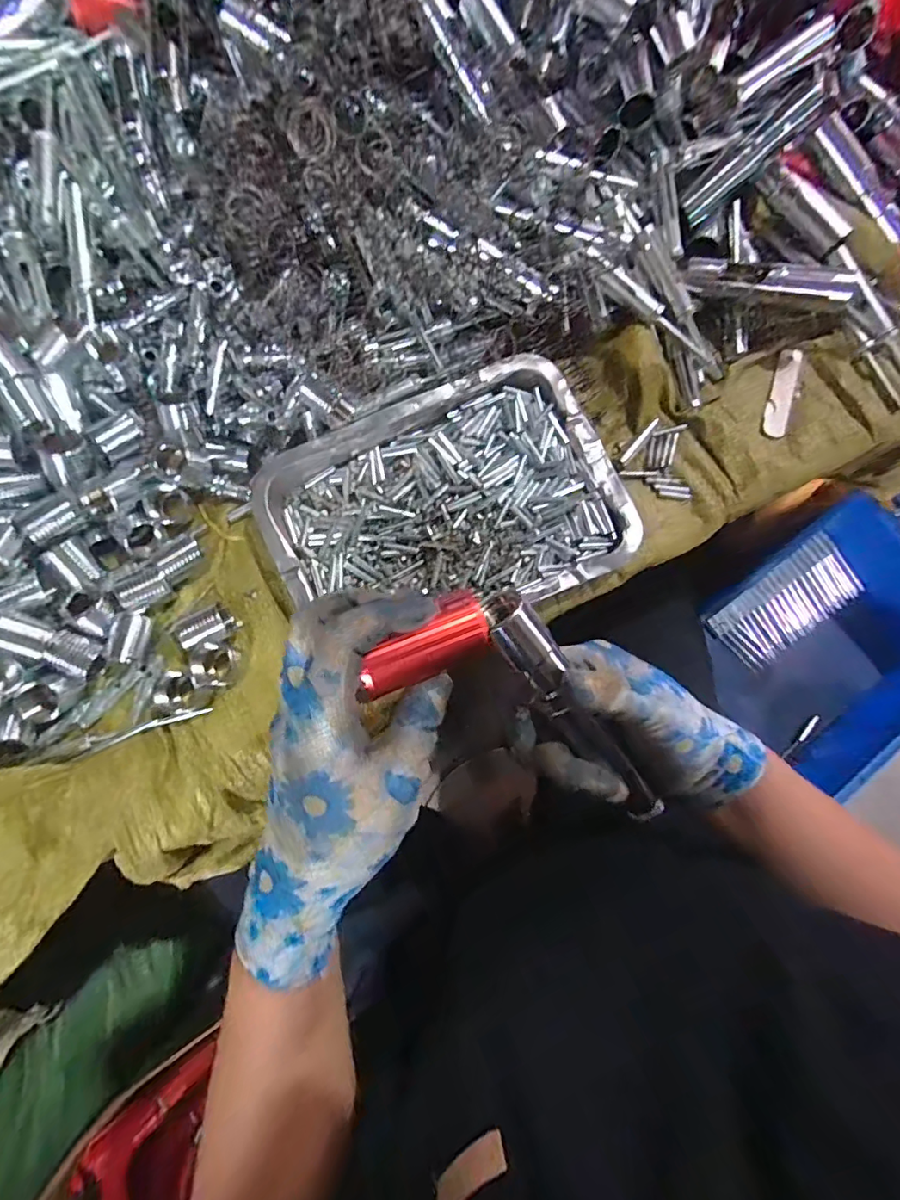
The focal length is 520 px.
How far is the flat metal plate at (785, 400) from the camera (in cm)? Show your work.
Edge pixels: (795, 348), (772, 439)
True span parallel to the image plane ≈ 7.9 cm
Span in pixels = √((795 − 772)² + (439 − 348)²) = 94 px
Depth = focal length × true span ÷ span in pixels = 520 × 7.9 ÷ 94 = 43.7 cm
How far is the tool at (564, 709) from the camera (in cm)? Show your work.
Edge pixels: (492, 595), (643, 819)
True span parallel to the image plane ≈ 14.3 cm
Span in pixels = √((643 − 492)² + (819 − 595)²) = 270 px
Depth = focal length × true span ÷ span in pixels = 520 × 14.3 ÷ 270 = 27.5 cm
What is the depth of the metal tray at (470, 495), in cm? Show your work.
Edge pixels: (281, 578), (605, 448)
True span parallel to the image plane ≈ 26.0 cm
Span in pixels = √((605 − 281)² + (578 − 448)²) = 349 px
Depth = focal length × true span ÷ span in pixels = 520 × 26.0 ÷ 349 = 38.7 cm
